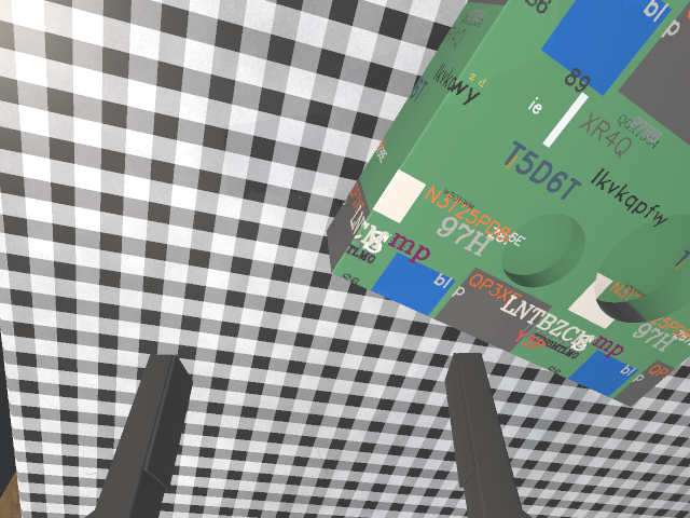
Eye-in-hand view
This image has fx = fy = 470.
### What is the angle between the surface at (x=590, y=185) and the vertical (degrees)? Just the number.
90

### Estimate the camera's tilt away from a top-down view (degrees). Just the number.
31

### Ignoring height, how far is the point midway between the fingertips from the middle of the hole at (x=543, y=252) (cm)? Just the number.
8.1

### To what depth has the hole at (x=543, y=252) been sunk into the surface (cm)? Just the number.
0.8

